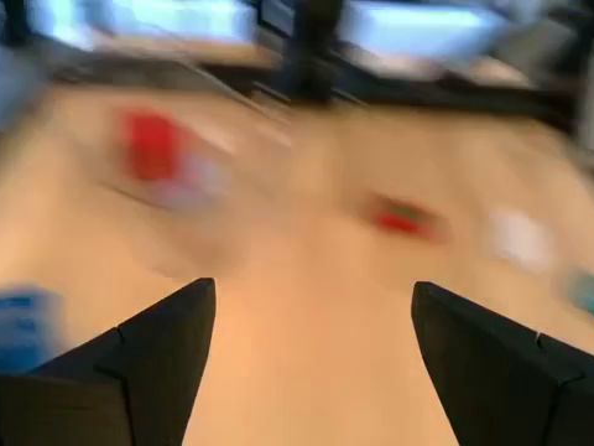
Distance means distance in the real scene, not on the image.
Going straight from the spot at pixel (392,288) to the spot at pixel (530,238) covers 17.4 centimetres.
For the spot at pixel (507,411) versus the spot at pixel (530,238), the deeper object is the spot at pixel (530,238).
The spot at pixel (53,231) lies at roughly 37.6 centimetres from the camera.
